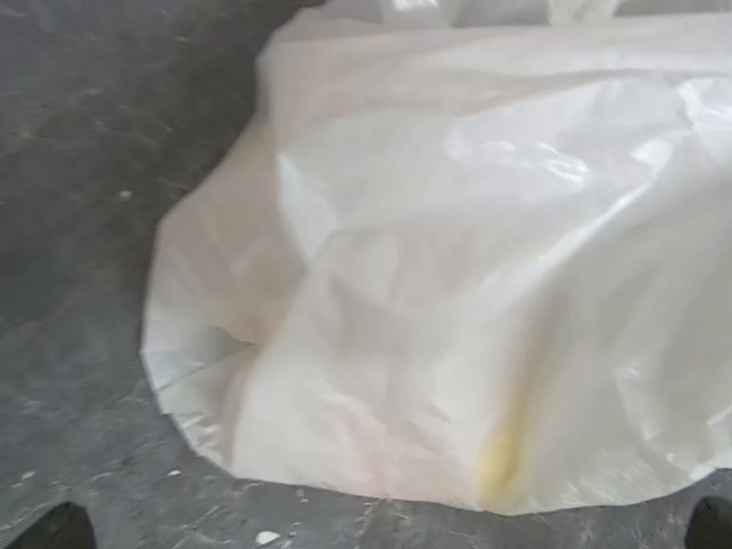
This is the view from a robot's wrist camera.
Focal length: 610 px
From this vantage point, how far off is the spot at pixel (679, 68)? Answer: Approximately 17.6cm.
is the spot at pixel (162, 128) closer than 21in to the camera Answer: Yes.
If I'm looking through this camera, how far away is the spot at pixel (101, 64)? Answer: Roughly 35.9cm from the viewpoint.
